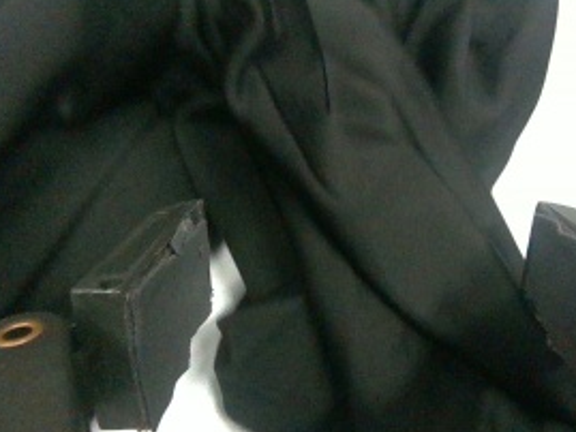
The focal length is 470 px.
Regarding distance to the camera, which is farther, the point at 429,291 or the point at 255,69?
the point at 255,69

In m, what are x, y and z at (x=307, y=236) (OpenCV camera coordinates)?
(0.004, 0.004, 0.098)

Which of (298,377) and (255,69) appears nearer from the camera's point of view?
(298,377)

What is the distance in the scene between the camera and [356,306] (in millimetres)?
90

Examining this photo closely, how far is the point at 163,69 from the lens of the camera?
12.7 cm

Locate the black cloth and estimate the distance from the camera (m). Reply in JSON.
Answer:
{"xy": [386, 120], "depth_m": 0.102}

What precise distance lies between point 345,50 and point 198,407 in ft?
0.273

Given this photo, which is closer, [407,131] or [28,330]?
[28,330]

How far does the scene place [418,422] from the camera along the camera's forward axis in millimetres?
84

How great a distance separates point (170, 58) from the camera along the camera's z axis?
12.7 centimetres

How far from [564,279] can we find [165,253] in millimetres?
67

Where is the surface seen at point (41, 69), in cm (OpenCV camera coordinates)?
(-5.6, -3.4, 11.1)

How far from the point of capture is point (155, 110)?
126 millimetres

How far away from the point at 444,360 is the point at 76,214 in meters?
0.086

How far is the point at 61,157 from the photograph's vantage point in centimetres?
11.5

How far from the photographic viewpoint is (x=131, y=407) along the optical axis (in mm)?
65

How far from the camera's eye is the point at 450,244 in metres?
0.093

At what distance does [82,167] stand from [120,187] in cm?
1.0
